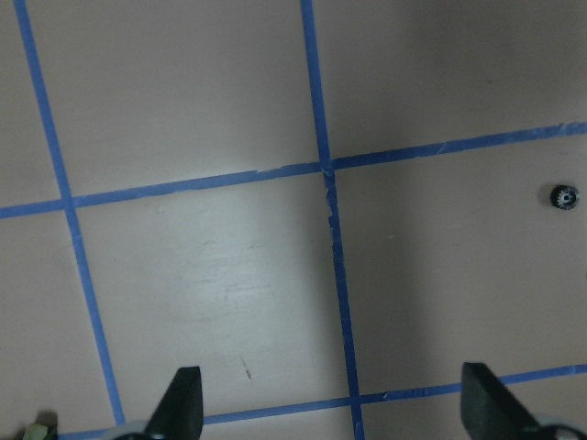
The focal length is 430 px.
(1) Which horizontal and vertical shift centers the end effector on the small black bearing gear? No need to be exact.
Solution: 231 millimeters to the right / 54 millimeters up
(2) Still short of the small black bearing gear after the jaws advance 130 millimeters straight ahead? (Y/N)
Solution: Y
